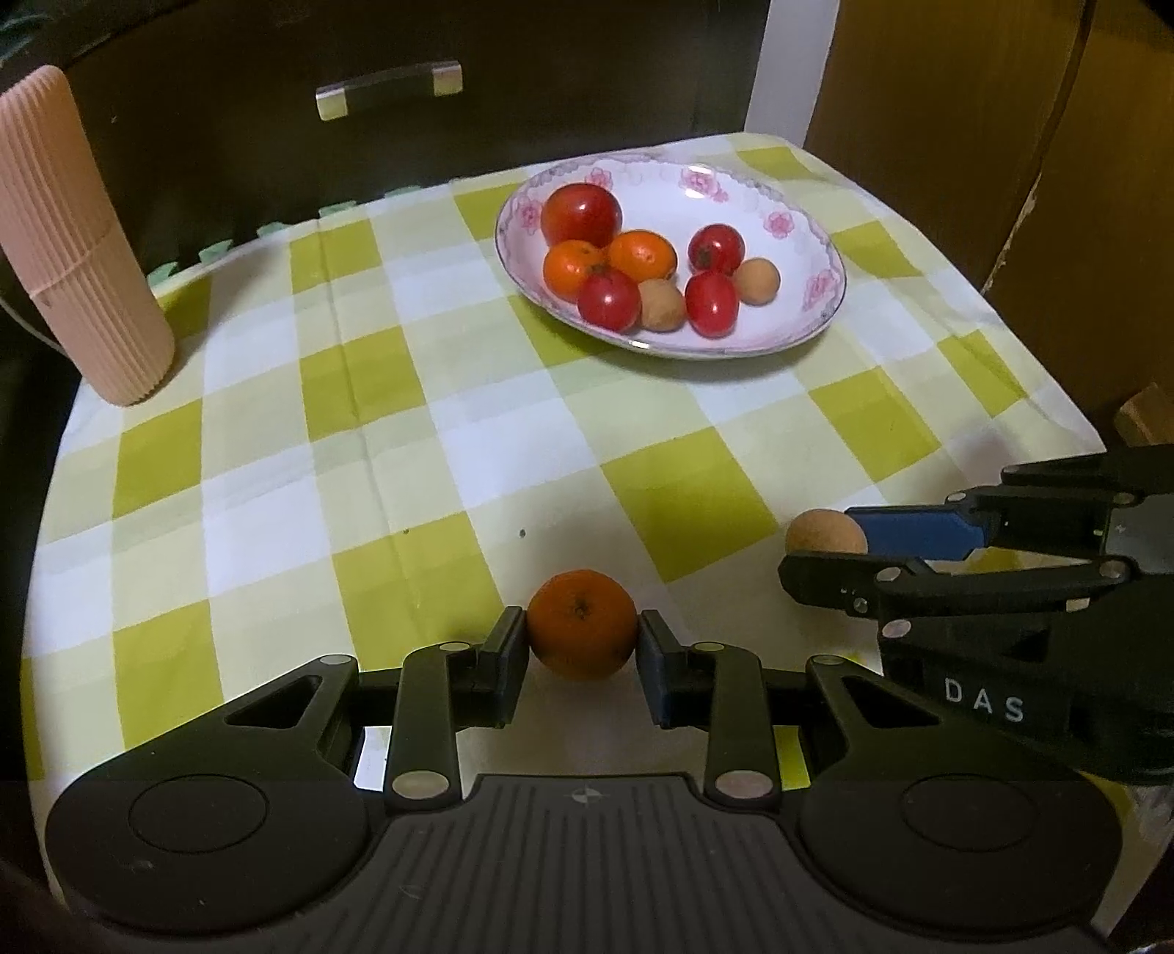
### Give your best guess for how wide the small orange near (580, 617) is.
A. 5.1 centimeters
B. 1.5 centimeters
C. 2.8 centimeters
C

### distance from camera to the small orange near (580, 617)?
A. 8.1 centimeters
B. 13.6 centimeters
B

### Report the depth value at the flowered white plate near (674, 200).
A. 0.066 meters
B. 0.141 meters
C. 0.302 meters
C

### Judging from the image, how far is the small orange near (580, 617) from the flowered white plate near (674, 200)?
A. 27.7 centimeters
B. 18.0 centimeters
A

